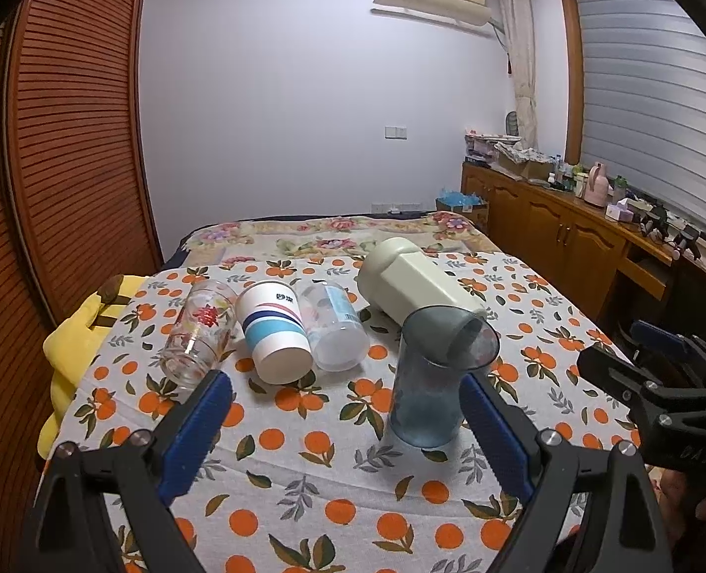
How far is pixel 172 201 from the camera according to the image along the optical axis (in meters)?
1.982

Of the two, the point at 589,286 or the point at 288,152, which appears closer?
the point at 589,286

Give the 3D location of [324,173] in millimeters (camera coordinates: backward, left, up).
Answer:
(-2137, 208, 835)

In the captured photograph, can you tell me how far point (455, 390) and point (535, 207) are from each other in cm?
177.8

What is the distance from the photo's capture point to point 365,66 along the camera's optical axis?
69.38 inches

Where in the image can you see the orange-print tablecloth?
(300, 481)

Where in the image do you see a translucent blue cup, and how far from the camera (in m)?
(436, 382), 0.173 m

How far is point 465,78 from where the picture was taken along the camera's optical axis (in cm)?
188.6

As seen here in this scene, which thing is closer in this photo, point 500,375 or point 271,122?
point 500,375

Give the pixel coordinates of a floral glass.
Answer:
(196, 338)

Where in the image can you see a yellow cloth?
[72, 347]

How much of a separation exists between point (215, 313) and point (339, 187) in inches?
82.05

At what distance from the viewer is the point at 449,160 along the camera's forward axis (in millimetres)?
2241

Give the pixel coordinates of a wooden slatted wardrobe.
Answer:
(52, 159)

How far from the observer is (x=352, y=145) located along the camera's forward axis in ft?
6.782

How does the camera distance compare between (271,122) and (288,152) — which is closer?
(271,122)

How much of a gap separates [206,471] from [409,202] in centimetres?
240.7

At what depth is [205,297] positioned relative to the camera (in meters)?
0.284

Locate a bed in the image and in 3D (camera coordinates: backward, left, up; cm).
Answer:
(329, 238), at (-128.8, 9.8, 20.3)

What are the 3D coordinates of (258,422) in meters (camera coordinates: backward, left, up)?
(-0.231, 0.080, -0.115)

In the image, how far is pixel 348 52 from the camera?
5.544 ft

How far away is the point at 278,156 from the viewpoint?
2.004 meters

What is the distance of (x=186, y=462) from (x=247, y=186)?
89.43 inches
